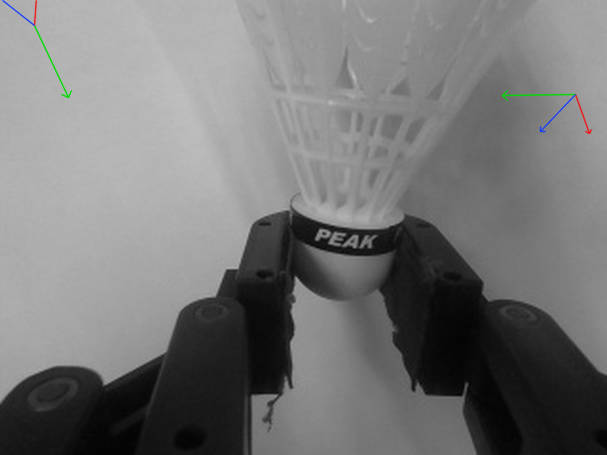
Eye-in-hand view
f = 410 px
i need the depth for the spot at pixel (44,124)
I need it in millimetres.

142 mm

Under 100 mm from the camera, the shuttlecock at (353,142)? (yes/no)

Yes

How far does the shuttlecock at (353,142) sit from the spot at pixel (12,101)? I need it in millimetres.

138 mm

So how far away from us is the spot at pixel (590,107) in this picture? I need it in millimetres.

134 mm

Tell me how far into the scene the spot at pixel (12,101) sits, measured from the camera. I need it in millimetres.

142 mm

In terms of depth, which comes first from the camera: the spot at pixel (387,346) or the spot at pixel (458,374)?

The spot at pixel (458,374)

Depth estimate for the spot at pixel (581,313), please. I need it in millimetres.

140 mm

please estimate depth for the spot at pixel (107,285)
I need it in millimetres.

146 mm

